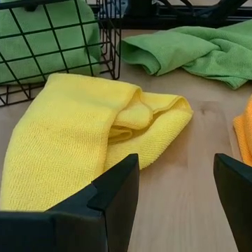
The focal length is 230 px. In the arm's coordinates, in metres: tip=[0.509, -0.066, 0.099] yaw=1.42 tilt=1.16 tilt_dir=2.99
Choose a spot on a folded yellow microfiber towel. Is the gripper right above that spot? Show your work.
Folded yellow microfiber towel: pixel (80, 133)
Going straight down, the gripper lands at: (167, 244)
Error right in the picture: about -0.076 m
Error up in the picture: about 0.077 m
Picture right, in the arm's axes = (cos(yaw), sin(yaw)) = (cos(1.42), sin(1.42)) = (0.150, 0.989)
Picture up, in the arm's axes = (-sin(yaw), cos(yaw)) = (-0.989, 0.150)
Move = error right * picture right + error up * picture up = -0.076 * (0.150, 0.989) + 0.077 * (-0.989, 0.150) = (-0.088, -0.064) m
Goal = tip + move = (0.509, -0.066) + (-0.088, -0.064) = (0.421, -0.130) m
Length of the move = sqrt((-0.088)^2 + (-0.064)^2) = 0.109 m
Lined up (within 0.02 m)? 0.109 >= 0.02, so no
